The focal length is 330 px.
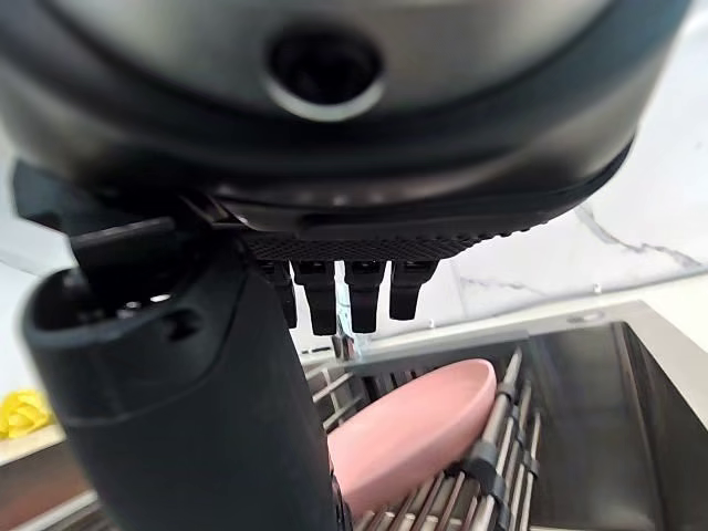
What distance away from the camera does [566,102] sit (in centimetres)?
5.6

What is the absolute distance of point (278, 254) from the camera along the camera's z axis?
0.264 ft

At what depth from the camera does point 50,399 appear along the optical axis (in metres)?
0.052

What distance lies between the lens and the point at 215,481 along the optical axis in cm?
6.1

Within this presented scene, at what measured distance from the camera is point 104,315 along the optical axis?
55 mm

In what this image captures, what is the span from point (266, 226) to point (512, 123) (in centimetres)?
4.8

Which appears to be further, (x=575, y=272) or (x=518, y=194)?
(x=575, y=272)

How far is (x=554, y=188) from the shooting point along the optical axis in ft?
0.223

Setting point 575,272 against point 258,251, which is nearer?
point 258,251

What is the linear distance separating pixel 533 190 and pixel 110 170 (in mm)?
76

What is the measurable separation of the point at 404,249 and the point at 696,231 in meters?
0.469

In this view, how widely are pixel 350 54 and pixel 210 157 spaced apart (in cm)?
2.6

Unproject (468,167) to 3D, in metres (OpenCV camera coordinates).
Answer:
(0.021, -0.020, 0.060)

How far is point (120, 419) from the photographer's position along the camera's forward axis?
52 millimetres

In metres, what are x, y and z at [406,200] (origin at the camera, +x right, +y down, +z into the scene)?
(0.010, -0.015, 0.063)

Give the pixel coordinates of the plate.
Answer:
(415, 436)

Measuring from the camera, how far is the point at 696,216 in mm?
366
